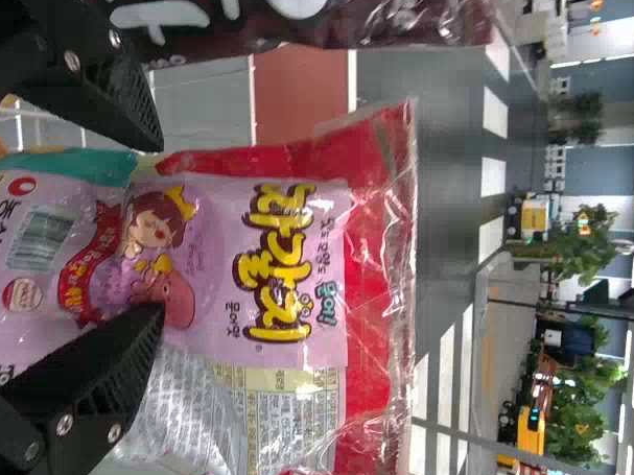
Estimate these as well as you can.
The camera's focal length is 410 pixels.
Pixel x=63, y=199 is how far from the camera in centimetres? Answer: 16.8 centimetres
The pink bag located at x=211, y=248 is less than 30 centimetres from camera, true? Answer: yes
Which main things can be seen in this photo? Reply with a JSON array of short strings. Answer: ["black gripper fingers", "pink and red snack bag", "dark brown package", "road with white crosswalk markings", "yellow vehicles", "green trees"]
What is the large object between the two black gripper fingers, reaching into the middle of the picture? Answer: It is a pink and red snack bag with yellow Korean lettering and cartoon characters.
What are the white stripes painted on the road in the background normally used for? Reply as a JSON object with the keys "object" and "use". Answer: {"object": "crosswalk", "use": "marking where pedestrians can cross the road"}
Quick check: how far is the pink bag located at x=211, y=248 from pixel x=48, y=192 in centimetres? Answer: 8.2 centimetres
